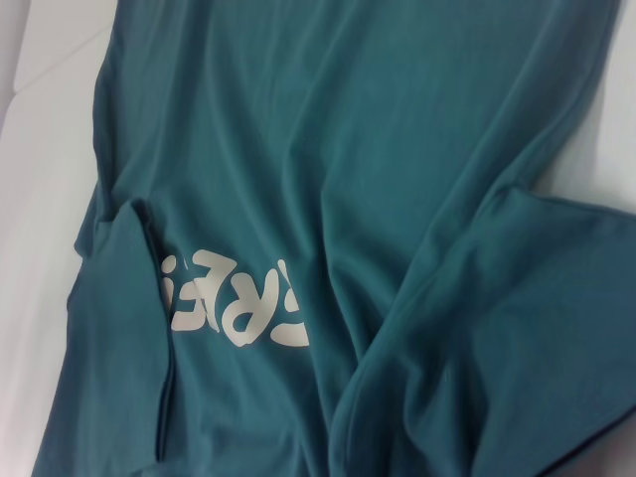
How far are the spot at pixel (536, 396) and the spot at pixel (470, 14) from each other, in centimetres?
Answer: 17.5 cm
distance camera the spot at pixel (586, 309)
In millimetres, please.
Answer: 213 mm
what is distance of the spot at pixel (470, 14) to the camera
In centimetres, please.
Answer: 28.4 cm
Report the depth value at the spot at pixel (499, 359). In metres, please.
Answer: 0.228 m
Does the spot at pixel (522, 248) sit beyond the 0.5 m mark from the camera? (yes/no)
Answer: no
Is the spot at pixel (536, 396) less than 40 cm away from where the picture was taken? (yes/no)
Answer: yes
